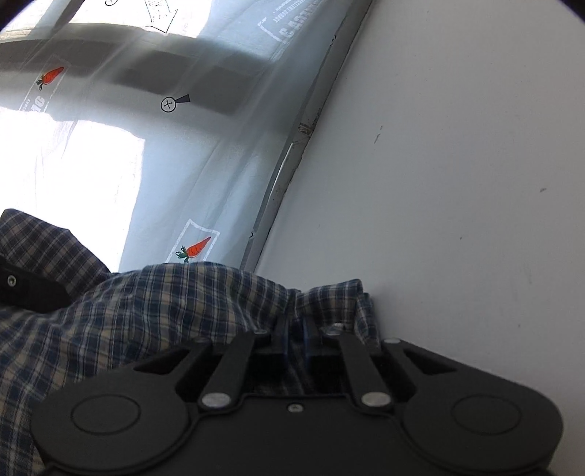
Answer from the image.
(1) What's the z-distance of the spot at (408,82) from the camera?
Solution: 6.9 inches
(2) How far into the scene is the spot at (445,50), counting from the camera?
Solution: 5.3 inches
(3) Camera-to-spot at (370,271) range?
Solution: 6.4 inches
